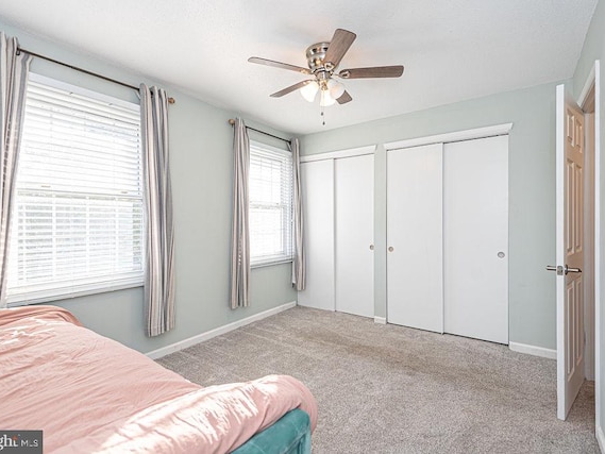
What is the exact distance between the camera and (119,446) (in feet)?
2.55

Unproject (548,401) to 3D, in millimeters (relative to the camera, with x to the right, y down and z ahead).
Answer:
(1694, 1201, 2093)

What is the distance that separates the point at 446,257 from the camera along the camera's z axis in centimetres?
342

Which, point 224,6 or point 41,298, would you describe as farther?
point 41,298

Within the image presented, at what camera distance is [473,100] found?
319 cm

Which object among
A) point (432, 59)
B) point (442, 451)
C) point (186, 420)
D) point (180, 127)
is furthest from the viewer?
point (180, 127)

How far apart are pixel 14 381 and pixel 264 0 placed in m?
2.16

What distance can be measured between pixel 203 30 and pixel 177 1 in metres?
0.27

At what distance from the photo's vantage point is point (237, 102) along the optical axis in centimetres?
332

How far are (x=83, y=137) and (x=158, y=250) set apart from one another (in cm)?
104

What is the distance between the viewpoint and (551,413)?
6.43 feet

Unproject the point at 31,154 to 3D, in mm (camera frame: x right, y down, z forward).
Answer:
(-1847, -493, 2158)

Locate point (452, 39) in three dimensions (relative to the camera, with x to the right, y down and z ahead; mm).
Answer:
(1047, -1304, 2134)

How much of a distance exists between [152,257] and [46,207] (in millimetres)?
809

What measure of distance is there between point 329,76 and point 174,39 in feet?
3.62

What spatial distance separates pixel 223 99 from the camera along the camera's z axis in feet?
10.6

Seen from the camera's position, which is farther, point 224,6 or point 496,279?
point 496,279

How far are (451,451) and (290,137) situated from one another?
387 cm

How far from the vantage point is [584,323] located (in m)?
2.33

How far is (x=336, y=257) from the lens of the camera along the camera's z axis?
14.1 ft

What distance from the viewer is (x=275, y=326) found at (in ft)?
12.1

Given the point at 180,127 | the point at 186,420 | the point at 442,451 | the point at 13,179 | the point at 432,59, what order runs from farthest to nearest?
the point at 180,127 → the point at 432,59 → the point at 13,179 → the point at 442,451 → the point at 186,420

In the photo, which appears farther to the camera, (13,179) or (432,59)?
(432,59)
